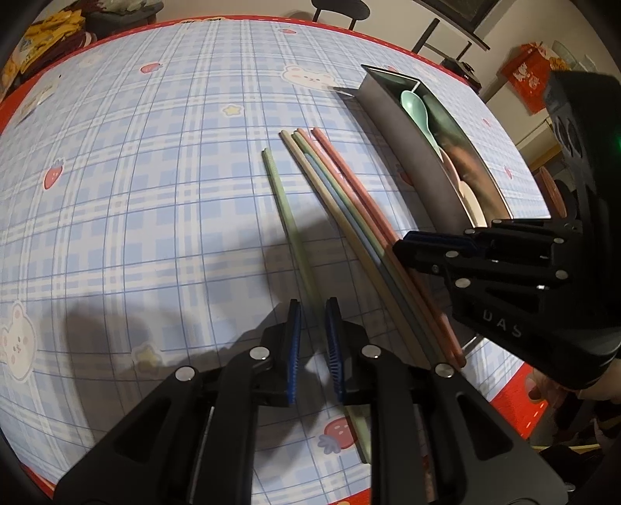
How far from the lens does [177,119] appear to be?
0.496ft

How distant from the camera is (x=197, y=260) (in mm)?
124

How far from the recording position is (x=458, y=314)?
3.49 inches

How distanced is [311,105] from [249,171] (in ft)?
0.339

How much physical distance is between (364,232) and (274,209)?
0.202ft

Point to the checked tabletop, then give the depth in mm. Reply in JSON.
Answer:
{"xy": [136, 175], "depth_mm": 128}

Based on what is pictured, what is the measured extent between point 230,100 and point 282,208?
0.119m

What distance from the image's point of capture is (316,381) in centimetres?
12.0

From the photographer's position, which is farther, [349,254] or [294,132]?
[294,132]

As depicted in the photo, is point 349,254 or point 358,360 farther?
point 349,254

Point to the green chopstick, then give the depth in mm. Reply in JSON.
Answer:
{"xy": [285, 209], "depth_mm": 149}

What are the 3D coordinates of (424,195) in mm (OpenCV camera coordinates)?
(98, -47, 187)

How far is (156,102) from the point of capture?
151 mm

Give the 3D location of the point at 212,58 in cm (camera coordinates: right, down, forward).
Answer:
(-11.2, -21.9, 19.2)

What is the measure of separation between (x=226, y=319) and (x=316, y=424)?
0.080 m

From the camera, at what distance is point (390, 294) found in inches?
5.88

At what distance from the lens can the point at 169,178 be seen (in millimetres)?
134

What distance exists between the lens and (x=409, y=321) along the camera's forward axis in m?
0.146

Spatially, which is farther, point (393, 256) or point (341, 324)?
point (393, 256)
